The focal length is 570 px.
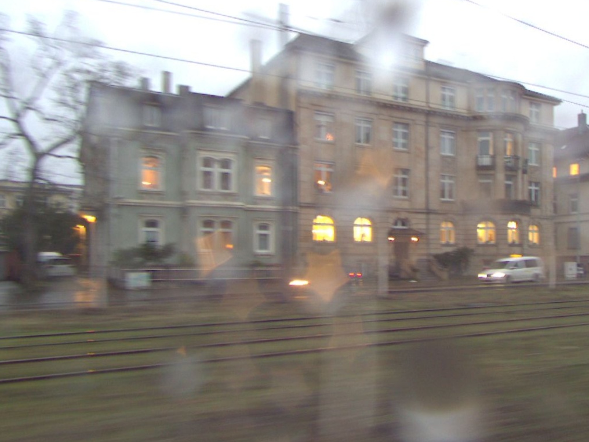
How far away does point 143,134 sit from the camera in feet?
122

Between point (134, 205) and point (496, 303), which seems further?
point (134, 205)

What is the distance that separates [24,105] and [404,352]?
2714 cm

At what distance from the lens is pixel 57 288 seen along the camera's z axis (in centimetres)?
3618

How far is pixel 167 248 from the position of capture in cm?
3455

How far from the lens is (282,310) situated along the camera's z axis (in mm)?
15080

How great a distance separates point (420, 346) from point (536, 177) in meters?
49.7

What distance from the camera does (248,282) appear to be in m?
35.8

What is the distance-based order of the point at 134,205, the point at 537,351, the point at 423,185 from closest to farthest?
1. the point at 537,351
2. the point at 134,205
3. the point at 423,185

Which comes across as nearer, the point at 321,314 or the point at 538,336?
the point at 538,336

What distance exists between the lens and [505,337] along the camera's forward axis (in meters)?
9.75

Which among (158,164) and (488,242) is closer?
(158,164)

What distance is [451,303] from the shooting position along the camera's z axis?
1617 cm

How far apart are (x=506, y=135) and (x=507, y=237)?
8.82 metres

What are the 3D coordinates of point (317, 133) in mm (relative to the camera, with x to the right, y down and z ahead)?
(1804, -6269, 43101)

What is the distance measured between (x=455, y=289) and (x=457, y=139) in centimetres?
2982

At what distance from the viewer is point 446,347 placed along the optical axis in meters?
8.80

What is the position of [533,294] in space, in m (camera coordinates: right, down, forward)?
(8.40, 2.47, 19.44)

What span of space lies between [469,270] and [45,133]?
31.3m

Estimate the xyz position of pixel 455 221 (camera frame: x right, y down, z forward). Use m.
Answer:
(13.94, 0.03, 48.55)

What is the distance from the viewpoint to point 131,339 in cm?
1018

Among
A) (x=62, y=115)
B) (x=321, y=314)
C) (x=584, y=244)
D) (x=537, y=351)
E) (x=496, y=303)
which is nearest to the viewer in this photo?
(x=537, y=351)

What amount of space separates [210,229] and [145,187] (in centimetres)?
474
